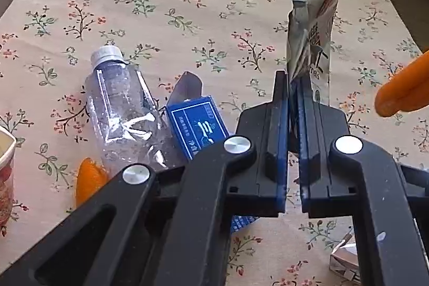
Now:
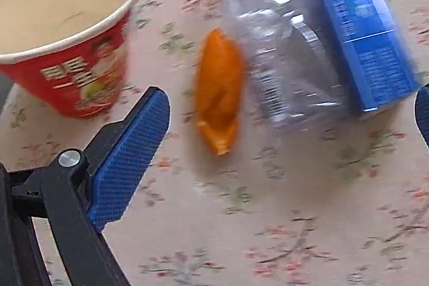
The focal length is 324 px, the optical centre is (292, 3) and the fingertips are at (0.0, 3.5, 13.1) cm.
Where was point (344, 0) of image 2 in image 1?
[196, 140]
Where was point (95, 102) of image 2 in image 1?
out of view
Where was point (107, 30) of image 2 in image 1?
out of view
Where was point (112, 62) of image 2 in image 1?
[4, 191]
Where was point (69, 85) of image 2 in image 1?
out of view
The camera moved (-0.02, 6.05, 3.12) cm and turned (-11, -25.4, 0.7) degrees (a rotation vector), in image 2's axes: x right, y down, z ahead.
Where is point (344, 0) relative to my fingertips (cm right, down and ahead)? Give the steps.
Match in image 1: (196, 140)
Lens distortion: too large to triangulate
Estimated depth ≈ 21.7 cm
Right of the camera = (x − centre x) × depth ÷ focal length = (344 − 292) × 21.7 ÷ 324 = 3.5 cm
Down from the camera = (y − centre y) × depth ÷ focal length = (0 − 3) × 21.7 ÷ 324 = -0.2 cm
From the fingertips = (right, down, depth) − fingertips = (3.5, -0.2, 21.7) − (0.0, 3.5, 13.1) = (3.5, -3.7, 8.6) cm
Between the fingers? no
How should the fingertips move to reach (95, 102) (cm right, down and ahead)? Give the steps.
Match in image 1: out of view, so can't triangulate
Estimated depth ≈ 20.2 cm
Right of the camera ≈ -14.8 cm
Down from the camera ≈ 7.5 cm
From the fingertips = (right, down, depth) − fingertips = (-14.8, 7.5, 20.2) − (0.0, 3.5, 13.1) = (-14.8, 4.0, 7.1) cm
Between the fingers? no
